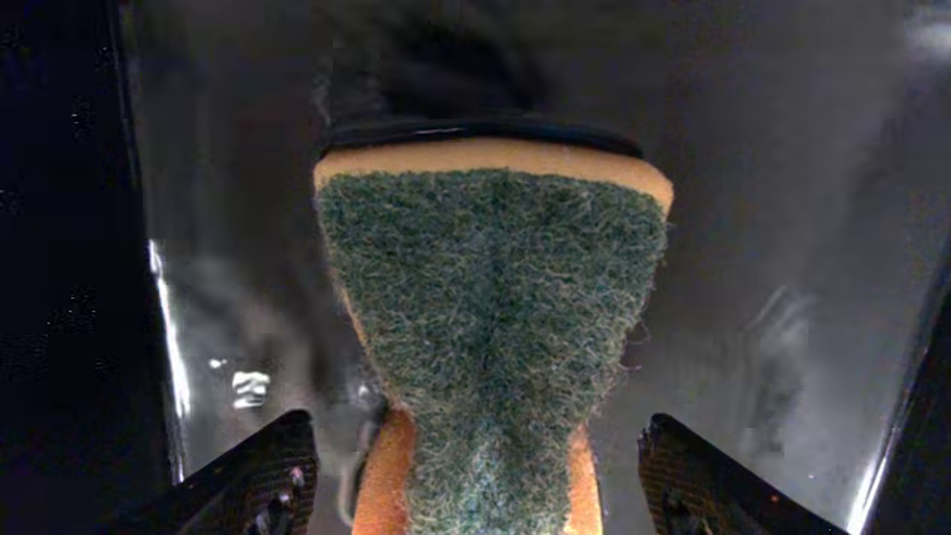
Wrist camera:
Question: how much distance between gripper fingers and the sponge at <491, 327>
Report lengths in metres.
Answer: approximately 0.025 m

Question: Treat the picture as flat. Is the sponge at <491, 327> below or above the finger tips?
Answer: above

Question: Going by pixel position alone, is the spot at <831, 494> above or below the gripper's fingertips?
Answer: below

